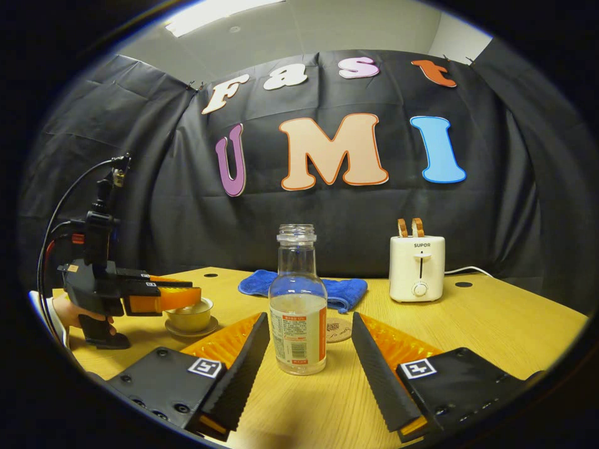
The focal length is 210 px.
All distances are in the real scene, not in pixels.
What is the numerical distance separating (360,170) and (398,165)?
133 mm

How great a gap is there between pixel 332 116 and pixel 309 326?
2.583 feet

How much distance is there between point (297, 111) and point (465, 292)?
0.948 meters

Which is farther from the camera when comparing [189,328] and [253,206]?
[253,206]

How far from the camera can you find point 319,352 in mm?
178

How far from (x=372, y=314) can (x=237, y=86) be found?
1.423m

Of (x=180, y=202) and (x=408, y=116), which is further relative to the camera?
(x=180, y=202)

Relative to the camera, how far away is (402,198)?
586 millimetres

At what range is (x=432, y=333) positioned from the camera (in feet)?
0.731

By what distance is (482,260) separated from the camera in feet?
1.551

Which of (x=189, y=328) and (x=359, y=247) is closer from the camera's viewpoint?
(x=189, y=328)

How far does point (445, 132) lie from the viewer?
0.513 metres

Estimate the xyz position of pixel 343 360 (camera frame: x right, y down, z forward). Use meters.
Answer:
(0.054, 0.206, 0.204)

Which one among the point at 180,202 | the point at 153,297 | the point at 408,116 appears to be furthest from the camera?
the point at 180,202

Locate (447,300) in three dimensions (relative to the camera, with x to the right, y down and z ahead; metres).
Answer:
(0.343, 0.204, 0.340)

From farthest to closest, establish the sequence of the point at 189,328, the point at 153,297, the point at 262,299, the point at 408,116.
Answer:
the point at 408,116
the point at 262,299
the point at 189,328
the point at 153,297

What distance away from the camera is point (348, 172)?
0.647m

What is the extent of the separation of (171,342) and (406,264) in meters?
0.487

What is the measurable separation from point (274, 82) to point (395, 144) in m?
0.763

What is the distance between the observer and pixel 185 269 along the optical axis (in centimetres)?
92.9

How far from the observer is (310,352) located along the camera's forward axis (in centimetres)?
17.2

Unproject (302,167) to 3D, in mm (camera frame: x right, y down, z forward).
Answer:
(8, -238, 705)

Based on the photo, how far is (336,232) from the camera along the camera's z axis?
666mm
